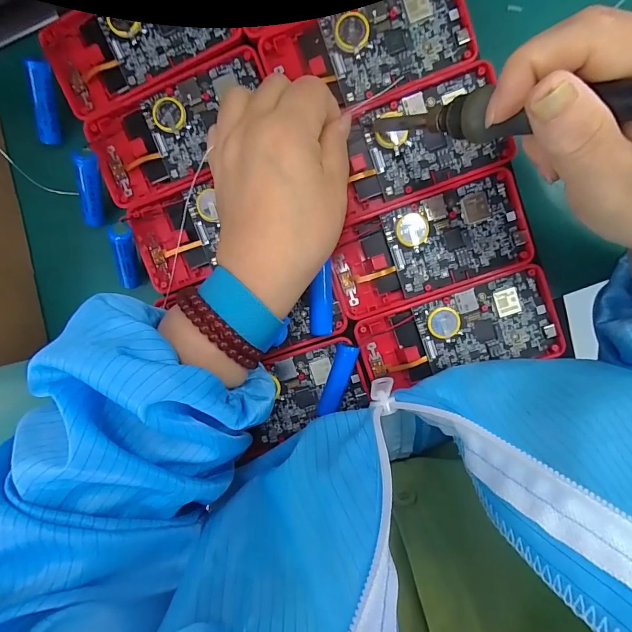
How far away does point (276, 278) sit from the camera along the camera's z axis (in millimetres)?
192

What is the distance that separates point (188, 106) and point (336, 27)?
0.341 ft

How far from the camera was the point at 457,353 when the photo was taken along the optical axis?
0.251 meters

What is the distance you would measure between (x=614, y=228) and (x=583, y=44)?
75 millimetres

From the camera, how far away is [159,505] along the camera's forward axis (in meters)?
0.195

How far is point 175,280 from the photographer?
10.25 inches

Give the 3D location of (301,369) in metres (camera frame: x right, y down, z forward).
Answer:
(-0.010, 0.036, 0.262)

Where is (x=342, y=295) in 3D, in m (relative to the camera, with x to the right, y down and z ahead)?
(0.017, -0.014, 0.252)

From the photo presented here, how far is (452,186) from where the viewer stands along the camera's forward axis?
240mm

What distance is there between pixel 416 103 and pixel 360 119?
0.116ft

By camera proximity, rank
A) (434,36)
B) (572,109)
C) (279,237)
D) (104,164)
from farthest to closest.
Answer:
(104,164) → (434,36) → (279,237) → (572,109)

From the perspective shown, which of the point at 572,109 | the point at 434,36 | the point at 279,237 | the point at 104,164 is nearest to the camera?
the point at 572,109

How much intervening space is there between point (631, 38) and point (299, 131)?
0.129 metres

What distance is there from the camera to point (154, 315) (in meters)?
0.216

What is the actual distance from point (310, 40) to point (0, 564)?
12.68 inches

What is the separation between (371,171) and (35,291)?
261mm

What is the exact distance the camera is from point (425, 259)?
246mm

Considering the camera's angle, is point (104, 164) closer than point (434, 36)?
No

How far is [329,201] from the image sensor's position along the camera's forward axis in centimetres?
19.9

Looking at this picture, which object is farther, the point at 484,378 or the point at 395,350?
the point at 395,350

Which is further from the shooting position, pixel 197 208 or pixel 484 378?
pixel 197 208

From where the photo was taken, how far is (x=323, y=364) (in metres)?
0.260

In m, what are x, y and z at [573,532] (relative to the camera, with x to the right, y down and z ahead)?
(0.075, 0.063, 0.112)
